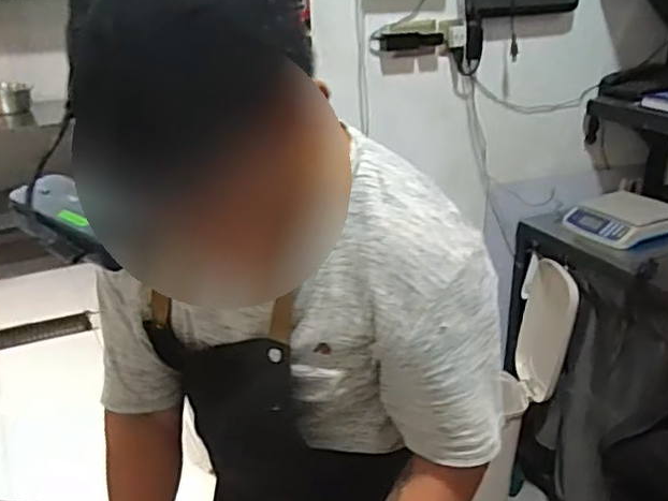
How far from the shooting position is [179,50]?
0.483 metres

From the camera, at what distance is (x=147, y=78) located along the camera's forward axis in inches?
19.41

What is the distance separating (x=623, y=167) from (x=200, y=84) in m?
1.818

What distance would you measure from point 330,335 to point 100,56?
0.327 metres

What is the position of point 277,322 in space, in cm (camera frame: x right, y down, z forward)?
(-5.8, 7.9, 70.1)

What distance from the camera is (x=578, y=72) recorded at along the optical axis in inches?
73.75

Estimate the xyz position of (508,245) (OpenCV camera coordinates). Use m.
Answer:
(0.499, -0.004, 1.910)

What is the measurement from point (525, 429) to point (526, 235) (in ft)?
1.863

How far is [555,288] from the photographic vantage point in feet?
5.806

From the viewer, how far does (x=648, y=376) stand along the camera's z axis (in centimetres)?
155.8

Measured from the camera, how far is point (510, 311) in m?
1.981

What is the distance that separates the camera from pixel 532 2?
5.533ft

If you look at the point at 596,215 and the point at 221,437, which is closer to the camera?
the point at 221,437

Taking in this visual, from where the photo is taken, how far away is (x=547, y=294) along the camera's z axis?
1.832 meters

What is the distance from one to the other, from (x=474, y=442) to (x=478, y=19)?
1.233 meters

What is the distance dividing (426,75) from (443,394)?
1137 mm

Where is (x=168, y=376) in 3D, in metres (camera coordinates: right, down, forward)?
(-0.206, 0.161, 0.829)

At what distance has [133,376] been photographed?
816mm

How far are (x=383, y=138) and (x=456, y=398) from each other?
1041mm
